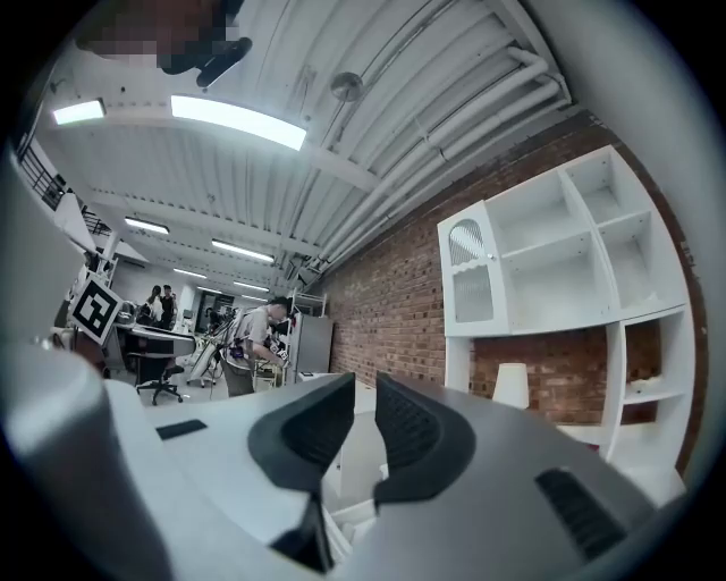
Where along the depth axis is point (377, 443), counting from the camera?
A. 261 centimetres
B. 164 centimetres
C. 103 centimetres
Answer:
C
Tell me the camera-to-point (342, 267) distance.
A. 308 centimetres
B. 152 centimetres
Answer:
A
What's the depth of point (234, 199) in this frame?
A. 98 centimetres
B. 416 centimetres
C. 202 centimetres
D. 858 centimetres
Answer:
C
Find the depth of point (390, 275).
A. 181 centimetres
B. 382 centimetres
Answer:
A
